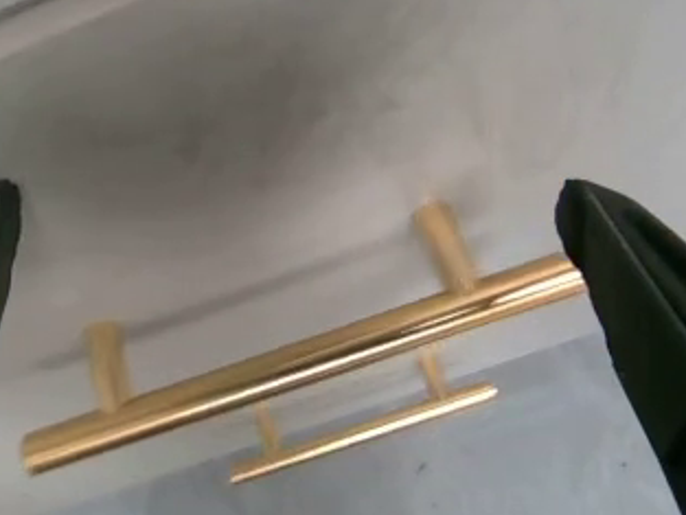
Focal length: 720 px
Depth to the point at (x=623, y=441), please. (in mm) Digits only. 595
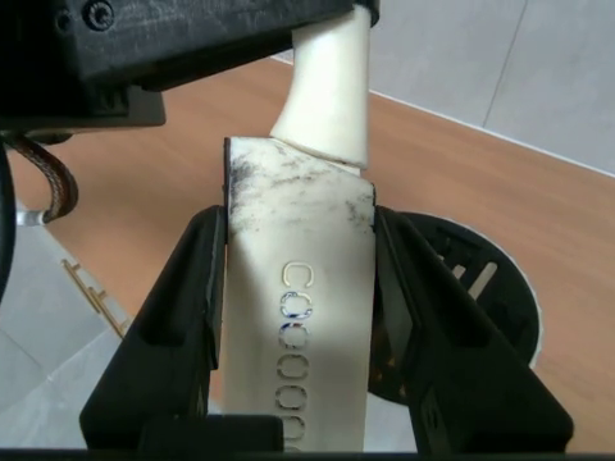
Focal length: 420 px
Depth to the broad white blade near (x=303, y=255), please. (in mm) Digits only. 129
